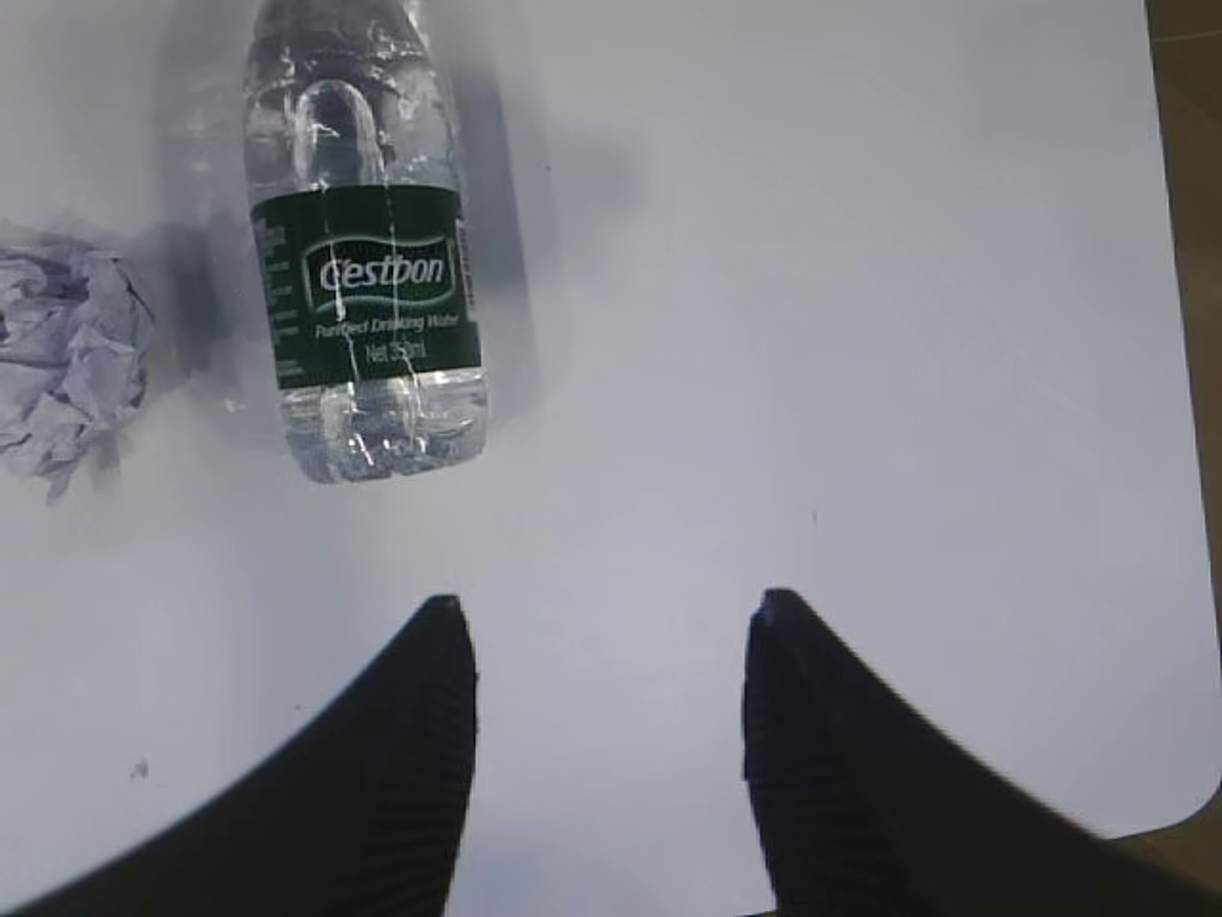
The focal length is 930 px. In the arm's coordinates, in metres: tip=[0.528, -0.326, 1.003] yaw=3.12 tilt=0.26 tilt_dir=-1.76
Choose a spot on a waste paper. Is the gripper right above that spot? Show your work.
Waste paper: at (67, 363)
Going straight down, the gripper lands at: (568, 394)
Offset right in the picture ≈ -0.141 m
Offset up in the picture ≈ 0.017 m
Picture right, in the arm's axes = (cos(yaw), sin(yaw)) = (cos(3.12), sin(3.12)) = (-1.000, 0.022)
Picture up, in the arm's axes = (-sin(yaw), cos(yaw)) = (-0.022, -1.000)
Move = offset right × picture right + offset up × picture up = -0.141 × (-1.000, 0.022) + 0.017 × (-0.022, -1.000) = (0.141, -0.020) m
New position = tip + move = (0.528, -0.326) + (0.141, -0.020) = (0.669, -0.346) m
Length of the move = √(0.141² + (-0.020)²) = 0.142 m
Lined up (within 0.02 m)? 0.142 ≥ 0.02, so no
